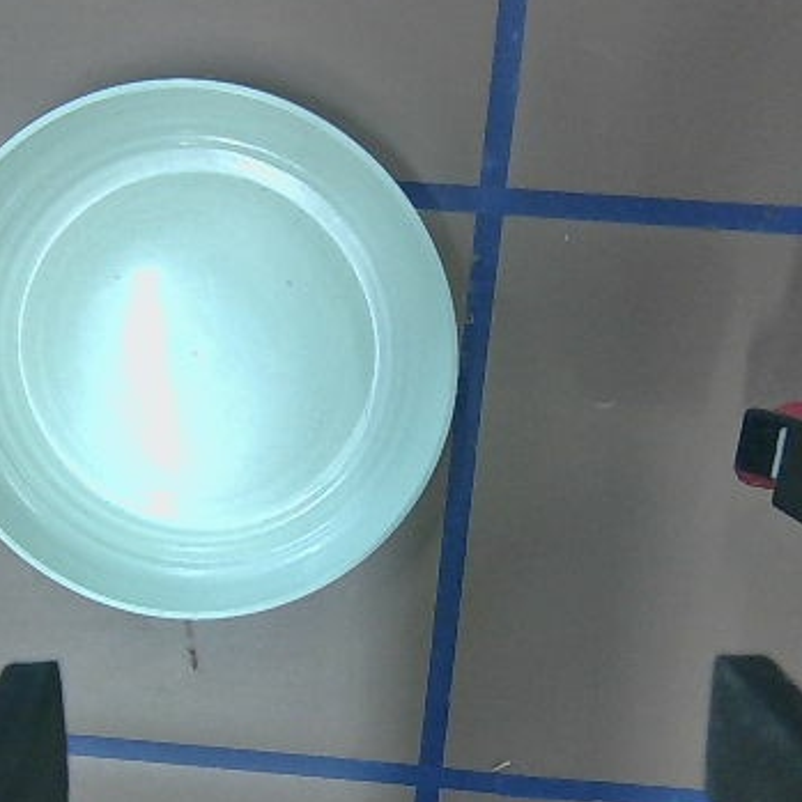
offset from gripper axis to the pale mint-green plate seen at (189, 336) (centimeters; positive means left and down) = [6.2, -1.9]
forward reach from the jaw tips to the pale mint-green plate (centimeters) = 25.6
